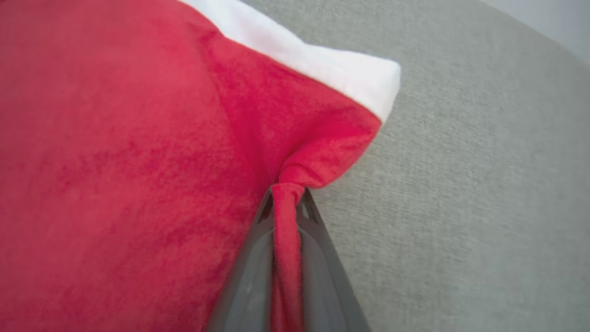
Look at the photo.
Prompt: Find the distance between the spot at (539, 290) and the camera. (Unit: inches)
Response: 3.9in

